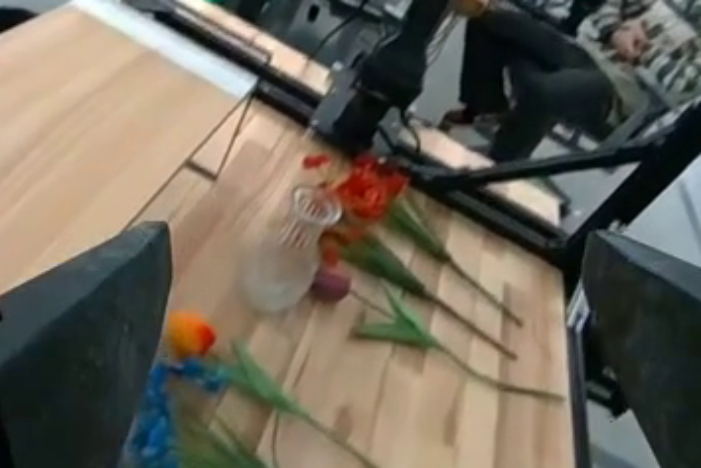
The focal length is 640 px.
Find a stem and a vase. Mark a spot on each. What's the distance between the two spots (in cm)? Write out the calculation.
Stem: pixel (314, 423), depth ~ 56.9 cm
Vase: pixel (283, 261), depth ~ 60.8 cm
Offset in the image plane ~ 14.2 cm
Depth offset = 60.8 - 56.9 = 3.9 cm
Total distance = sqrt(offset in the image plane**2 + depth offset**2) = sqrt(14.2**2 + 3.9**2) = 14.7 cm
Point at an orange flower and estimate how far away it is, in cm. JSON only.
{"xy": [192, 334], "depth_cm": 55.4}
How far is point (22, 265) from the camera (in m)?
0.397
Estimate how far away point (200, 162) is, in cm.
76.4
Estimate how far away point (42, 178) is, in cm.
45.4
